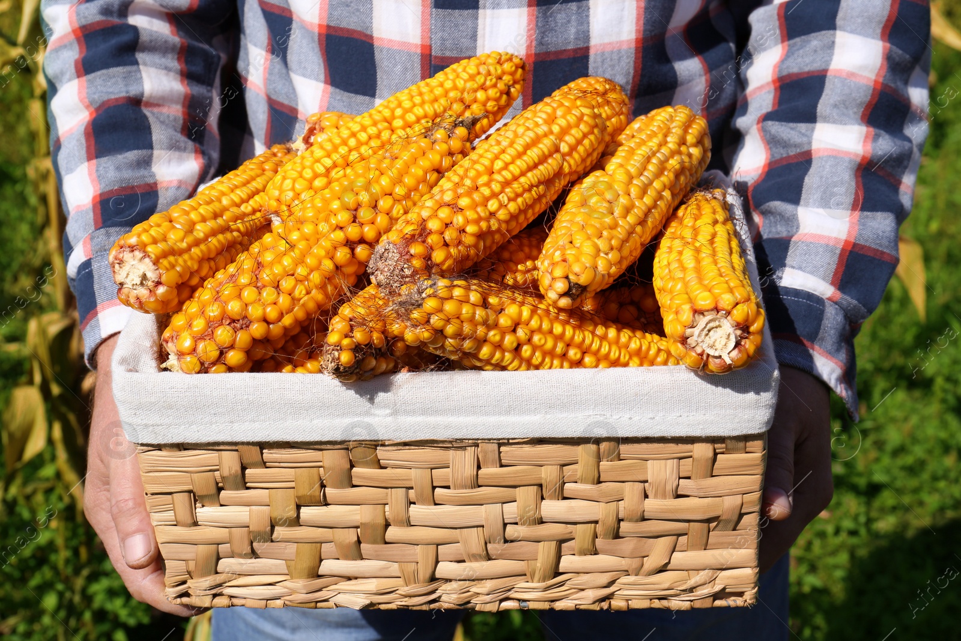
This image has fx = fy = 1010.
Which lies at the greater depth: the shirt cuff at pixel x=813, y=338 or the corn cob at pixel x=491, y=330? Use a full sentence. Given the shirt cuff at pixel x=813, y=338 and the corn cob at pixel x=491, y=330, the farther one from the lens is the shirt cuff.
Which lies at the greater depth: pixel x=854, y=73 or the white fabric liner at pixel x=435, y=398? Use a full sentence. Given pixel x=854, y=73 and the white fabric liner at pixel x=435, y=398, the farther one from the lens is pixel x=854, y=73.
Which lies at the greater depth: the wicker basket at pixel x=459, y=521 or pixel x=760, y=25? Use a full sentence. Given the wicker basket at pixel x=459, y=521 and pixel x=760, y=25, the farther one from the lens is pixel x=760, y=25.
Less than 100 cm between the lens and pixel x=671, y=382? Yep
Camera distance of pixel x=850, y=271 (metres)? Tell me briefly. Looking through the camera, pixel x=850, y=271 is about 0.642 m away.
